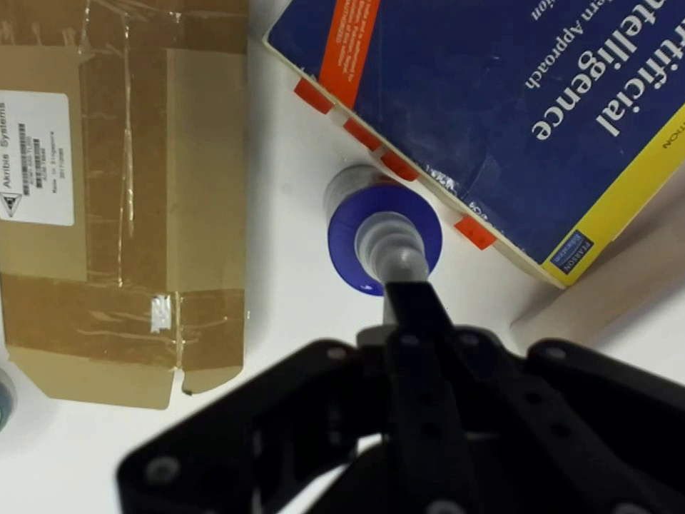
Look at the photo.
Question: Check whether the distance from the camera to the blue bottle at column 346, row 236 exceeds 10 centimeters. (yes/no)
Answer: yes

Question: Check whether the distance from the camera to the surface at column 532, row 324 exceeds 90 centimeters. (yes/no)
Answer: no

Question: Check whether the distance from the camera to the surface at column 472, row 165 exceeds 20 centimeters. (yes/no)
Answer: yes

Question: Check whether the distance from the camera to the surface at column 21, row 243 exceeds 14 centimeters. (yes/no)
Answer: yes

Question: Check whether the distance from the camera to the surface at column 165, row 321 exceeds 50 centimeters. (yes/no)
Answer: no

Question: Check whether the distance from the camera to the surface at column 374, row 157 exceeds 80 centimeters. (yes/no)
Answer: no

